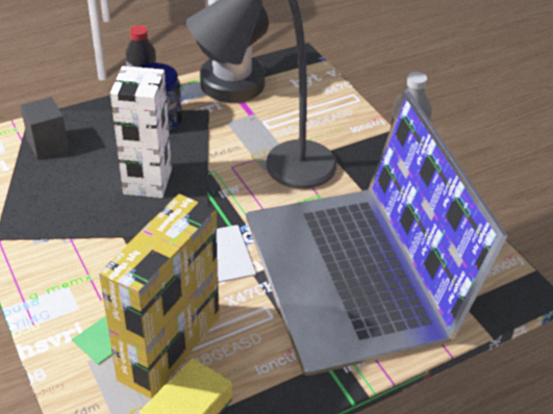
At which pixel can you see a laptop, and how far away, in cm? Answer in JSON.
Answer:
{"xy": [380, 255], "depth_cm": 132.2}

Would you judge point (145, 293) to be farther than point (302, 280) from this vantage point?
No

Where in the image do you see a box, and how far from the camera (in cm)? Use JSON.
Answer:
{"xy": [142, 131], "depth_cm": 132.9}

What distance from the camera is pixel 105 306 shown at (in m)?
1.057

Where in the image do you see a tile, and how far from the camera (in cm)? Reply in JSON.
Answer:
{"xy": [95, 341], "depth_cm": 120.5}

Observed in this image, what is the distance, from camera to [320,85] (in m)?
1.669

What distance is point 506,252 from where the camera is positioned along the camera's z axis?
1.350 m

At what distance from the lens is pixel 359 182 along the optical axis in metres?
1.463

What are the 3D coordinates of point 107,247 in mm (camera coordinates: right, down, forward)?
(-259, 61, 1341)

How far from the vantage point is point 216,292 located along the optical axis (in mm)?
1198

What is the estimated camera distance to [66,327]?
48.28 inches

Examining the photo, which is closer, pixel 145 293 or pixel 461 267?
pixel 145 293

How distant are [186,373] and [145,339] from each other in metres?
0.095

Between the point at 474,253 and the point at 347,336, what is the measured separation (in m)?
0.213

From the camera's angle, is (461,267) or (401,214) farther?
(401,214)

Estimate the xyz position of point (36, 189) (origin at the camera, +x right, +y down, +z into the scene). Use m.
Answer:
(-0.391, -0.028, 1.429)

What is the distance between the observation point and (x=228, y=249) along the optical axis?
133.7cm

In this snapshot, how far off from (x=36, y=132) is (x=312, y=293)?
0.547 metres

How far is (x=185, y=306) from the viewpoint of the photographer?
1.126 metres

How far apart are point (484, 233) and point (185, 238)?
387 millimetres
